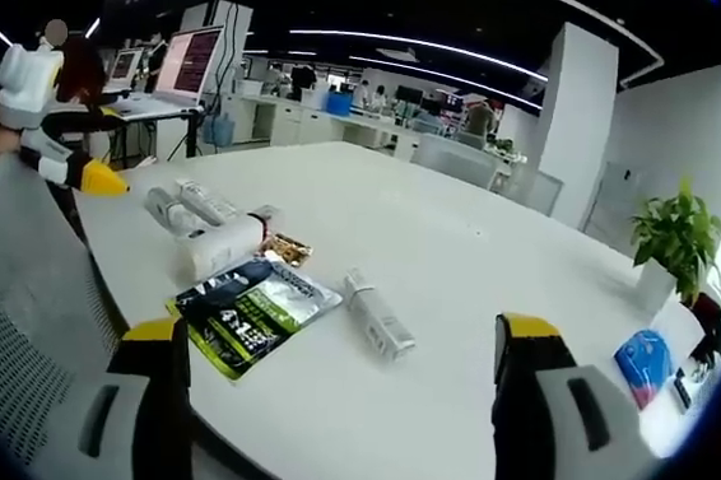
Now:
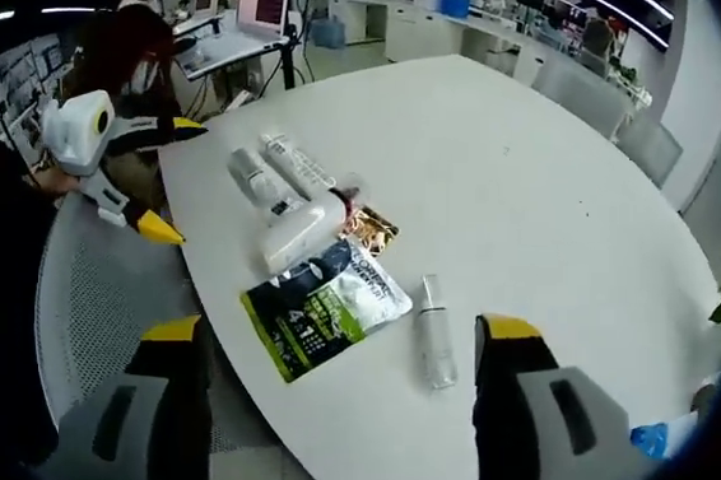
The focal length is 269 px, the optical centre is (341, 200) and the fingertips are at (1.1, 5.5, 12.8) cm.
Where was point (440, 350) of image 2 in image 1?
[382, 318]
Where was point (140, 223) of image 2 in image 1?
[86, 169]
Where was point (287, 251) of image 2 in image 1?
[214, 258]
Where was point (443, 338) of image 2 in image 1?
[381, 308]
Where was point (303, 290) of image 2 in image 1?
[231, 294]
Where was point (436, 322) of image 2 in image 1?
[369, 299]
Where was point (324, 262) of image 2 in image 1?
[248, 272]
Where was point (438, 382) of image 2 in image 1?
[393, 348]
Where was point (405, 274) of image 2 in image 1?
[327, 278]
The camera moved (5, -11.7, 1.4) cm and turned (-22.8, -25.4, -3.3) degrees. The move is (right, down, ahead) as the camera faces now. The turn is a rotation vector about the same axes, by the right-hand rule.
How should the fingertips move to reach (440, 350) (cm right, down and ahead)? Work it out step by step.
Same point in image 1: (382, 318)
Lens distortion: too large to triangulate
Estimated depth: about 21.1 cm
Right of the camera: about 9.2 cm
Down from the camera: about 14.1 cm
Offset = (right, down, depth) - fingertips = (9.2, 14.1, 21.1) - (1.1, 5.5, 12.8) = (8.1, 8.6, 8.3) cm
Would closing now pinch that exact spot? no
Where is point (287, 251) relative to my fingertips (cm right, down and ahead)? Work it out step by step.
Same point in image 1: (214, 258)
Lens distortion: small
With the camera's turn undone = (214, 258) rotated by (22.8, 25.4, 3.3) degrees = (343, 144)
Parallax in y = 144 - 251 = -107 px
Pixels from centre = 144 - 200 = -56 px
Depth = (focal length * move down - pixels from centre * move ahead) / parallax = (269 * (-11.7) - (-56) * 1.4) / (-107) = (-3147.3 - (-78.4)) / (-107) = -3068.9 / (-107) = 28.7 cm
Right of the camera: about -6.0 cm
Down from the camera: about 5.6 cm
Offset = (right, down, depth) - fingertips = (-6.0, 5.6, 28.7) - (1.1, 5.5, 12.8) = (-7.1, 0.1, 15.9) cm
Would closing now pinch that exact spot? no
